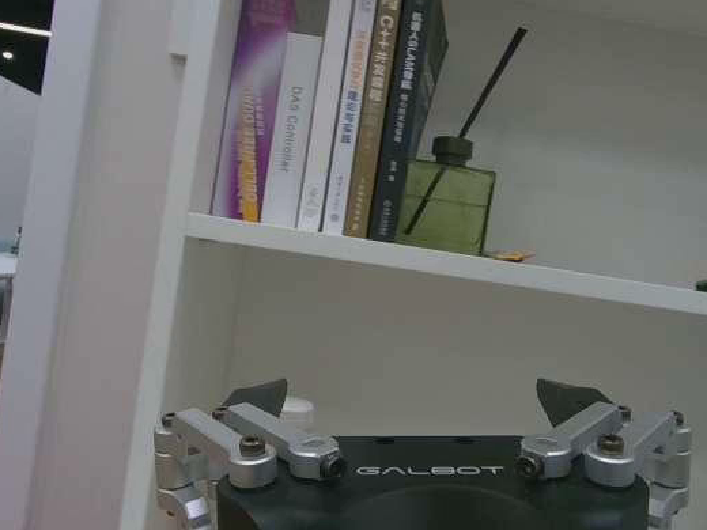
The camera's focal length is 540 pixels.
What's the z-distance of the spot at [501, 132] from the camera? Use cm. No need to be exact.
65 centimetres
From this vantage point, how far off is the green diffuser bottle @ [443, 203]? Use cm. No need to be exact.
52 centimetres
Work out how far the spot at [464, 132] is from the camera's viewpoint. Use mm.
537 millimetres
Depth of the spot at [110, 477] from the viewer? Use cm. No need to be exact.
66 centimetres
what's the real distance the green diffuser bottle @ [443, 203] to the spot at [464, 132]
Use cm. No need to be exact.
8 centimetres
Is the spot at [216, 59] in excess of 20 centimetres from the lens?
Yes
